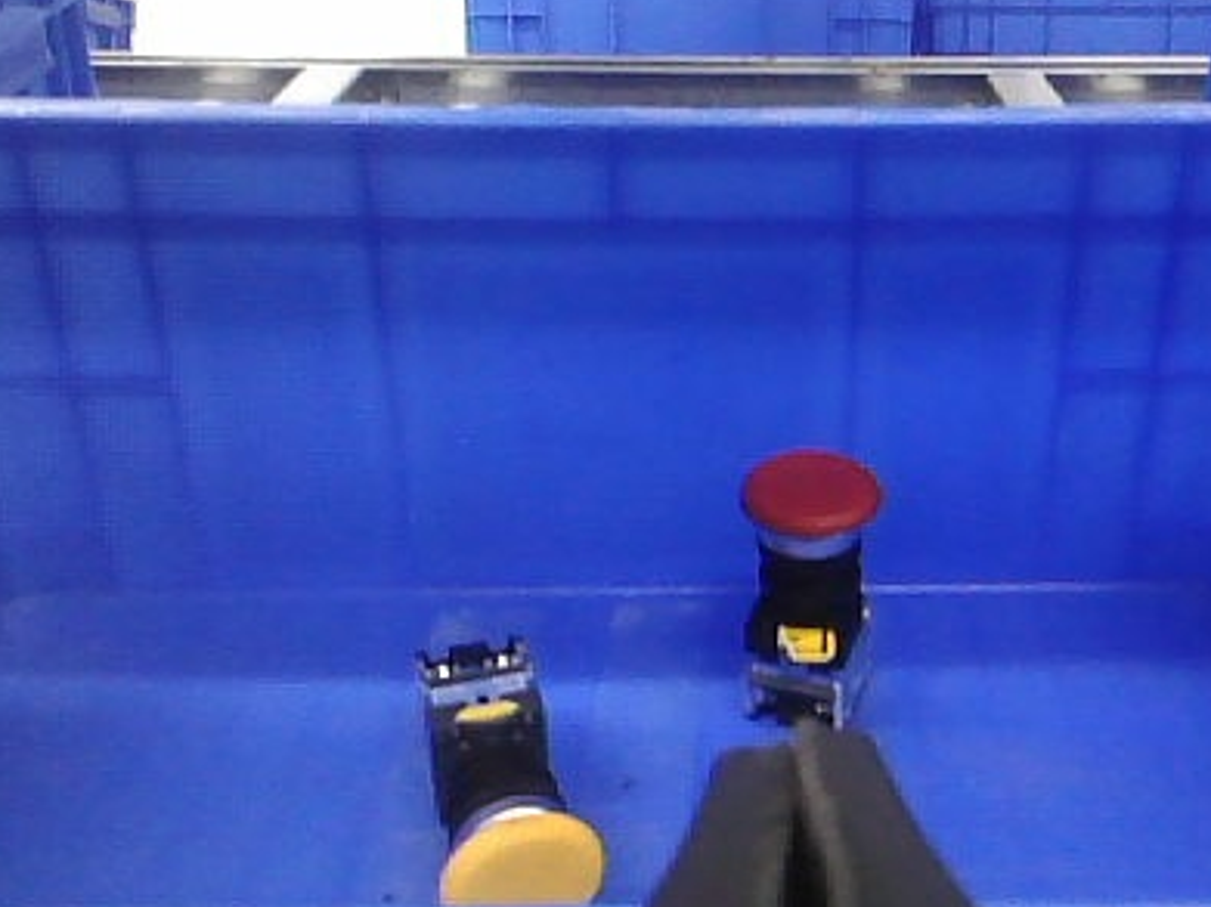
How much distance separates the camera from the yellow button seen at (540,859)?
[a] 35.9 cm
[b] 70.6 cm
a
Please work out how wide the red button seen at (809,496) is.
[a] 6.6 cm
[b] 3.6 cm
b
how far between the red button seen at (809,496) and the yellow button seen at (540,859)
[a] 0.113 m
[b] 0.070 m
a
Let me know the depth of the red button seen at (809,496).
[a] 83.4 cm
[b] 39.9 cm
b
